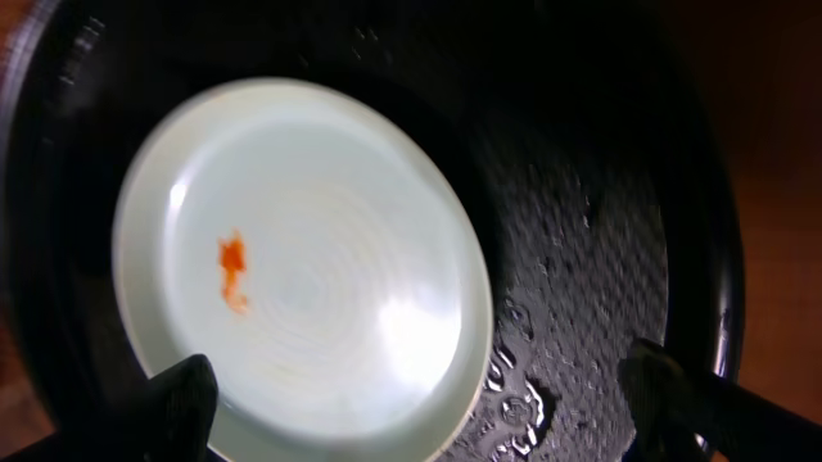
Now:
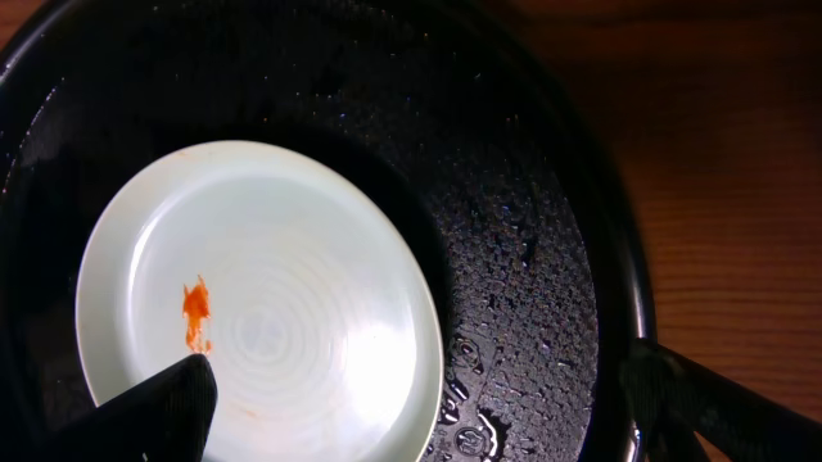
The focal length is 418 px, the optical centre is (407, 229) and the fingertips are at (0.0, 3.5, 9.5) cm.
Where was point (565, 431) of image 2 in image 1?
[622, 407]
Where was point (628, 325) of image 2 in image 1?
[706, 296]
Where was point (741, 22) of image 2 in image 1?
out of view
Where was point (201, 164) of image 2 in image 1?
[235, 108]
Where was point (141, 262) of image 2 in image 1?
[178, 214]
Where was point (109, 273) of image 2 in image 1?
[146, 229]
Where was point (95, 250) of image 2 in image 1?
[131, 207]
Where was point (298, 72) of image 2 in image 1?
[338, 3]
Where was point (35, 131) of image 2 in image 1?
[71, 77]
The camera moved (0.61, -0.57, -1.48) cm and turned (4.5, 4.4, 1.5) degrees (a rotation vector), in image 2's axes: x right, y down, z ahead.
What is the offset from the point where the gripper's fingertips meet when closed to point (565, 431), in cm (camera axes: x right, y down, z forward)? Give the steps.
In image 1: (622, 407)
Lens distortion: small
Without the rotation = (622, 407) rotated by (-4.5, -4.4, -1.5) degrees = (595, 434)
Shift in x = 595 - 565 = 30 px
Pixels from centre = 595 - 407 = 188 px
Depth = (focal length · move right - pixels from centre · move ahead) / shift = (418 · 0.61 - 188 · (-1.48)) / 30 = (254.98 - (-278.24)) / 30 = 533.22 / 30 = 17.8 cm
Right of the camera = (x - centre x) · depth / focal length = (565 - 407) · 17.8 / 418 = 6.7 cm
Down from the camera = (y - centre y) · depth / focal length = (431 - 229) · 17.8 / 418 = 8.6 cm
Offset = (right, down, depth) - fingertips = (6.7, 8.6, 17.8) - (0.0, 3.5, 9.5) = (6.7, 5.1, 8.3) cm
Between the fingers? no
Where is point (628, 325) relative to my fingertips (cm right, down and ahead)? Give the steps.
In image 1: (706, 296)
Lens distortion: small
Without the rotation = (706, 296) rotated by (-4.5, -4.4, -1.5) degrees = (666, 319)
Shift in x = 666 - 628 = 38 px
Pixels from centre = 666 - 407 = 259 px
Depth = (focal length · move right - pixels from centre · move ahead) / shift = (418 · 0.61 - 259 · (-1.48)) / 38 = (254.98 - (-383.32)) / 38 = 638.3 / 38 = 16.8 cm
Right of the camera = (x - centre x) · depth / focal length = (628 - 407) · 16.8 / 418 = 8.9 cm
Down from the camera = (y - centre y) · depth / focal length = (325 - 229) · 16.8 / 418 = 3.9 cm
Offset = (right, down, depth) - fingertips = (8.9, 3.9, 16.8) - (0.0, 3.5, 9.5) = (8.9, 0.4, 7.3) cm
Between the fingers? no
